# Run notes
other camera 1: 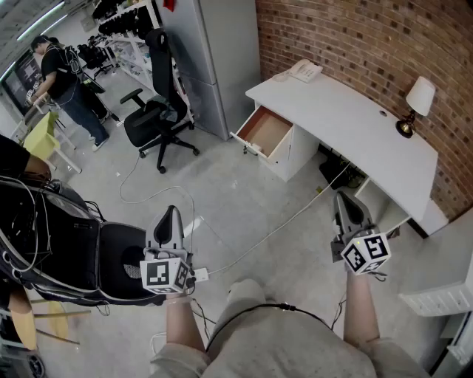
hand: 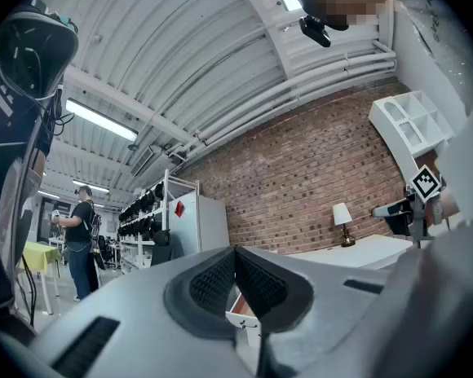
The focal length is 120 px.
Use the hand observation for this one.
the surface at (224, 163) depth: 6.3 feet
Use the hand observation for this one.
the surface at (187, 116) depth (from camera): 5.7 feet
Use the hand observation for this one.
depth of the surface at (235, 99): 5.4 feet
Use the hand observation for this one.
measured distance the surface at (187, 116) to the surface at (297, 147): 5.7 feet
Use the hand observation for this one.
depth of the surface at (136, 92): 3.7 feet
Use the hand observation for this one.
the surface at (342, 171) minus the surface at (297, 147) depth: -1.0 feet
